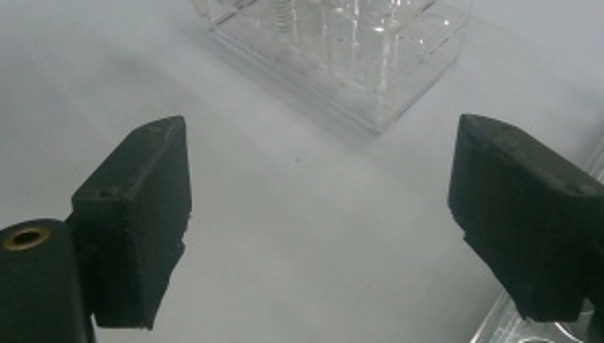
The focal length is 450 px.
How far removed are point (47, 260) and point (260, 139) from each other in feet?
0.641

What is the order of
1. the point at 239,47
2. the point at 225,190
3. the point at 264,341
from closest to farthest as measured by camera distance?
the point at 264,341
the point at 225,190
the point at 239,47

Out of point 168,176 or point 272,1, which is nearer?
point 168,176

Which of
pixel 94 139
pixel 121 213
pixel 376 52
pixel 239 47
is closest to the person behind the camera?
pixel 121 213

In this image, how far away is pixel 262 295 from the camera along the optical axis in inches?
8.02

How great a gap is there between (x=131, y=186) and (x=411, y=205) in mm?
176

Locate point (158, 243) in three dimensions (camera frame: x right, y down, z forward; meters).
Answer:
(-0.026, 0.013, 0.080)

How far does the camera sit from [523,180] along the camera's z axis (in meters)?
0.079

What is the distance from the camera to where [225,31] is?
0.312 m

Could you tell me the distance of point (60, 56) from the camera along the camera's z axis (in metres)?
0.309

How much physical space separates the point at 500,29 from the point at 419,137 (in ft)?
0.373

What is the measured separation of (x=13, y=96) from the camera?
0.938 ft

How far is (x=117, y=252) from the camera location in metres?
0.071

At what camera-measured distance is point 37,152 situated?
258 millimetres

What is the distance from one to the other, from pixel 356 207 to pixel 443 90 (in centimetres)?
9.8

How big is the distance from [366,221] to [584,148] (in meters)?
0.126

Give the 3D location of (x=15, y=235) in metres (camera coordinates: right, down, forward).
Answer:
(-0.044, 0.010, 0.067)

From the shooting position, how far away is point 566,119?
0.252m

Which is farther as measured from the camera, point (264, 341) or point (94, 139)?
point (94, 139)

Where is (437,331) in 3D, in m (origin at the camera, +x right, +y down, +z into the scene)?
(0.057, 0.067, 0.191)

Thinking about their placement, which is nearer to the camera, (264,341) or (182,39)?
(264,341)

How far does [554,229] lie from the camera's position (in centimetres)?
7.3

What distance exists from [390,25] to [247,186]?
108 millimetres
